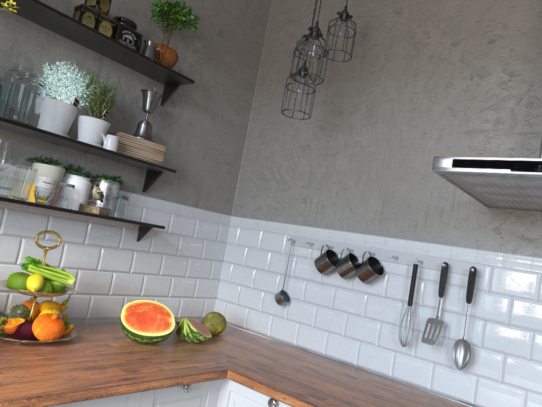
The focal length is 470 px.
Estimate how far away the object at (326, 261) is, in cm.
249.0
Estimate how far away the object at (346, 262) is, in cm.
241.2
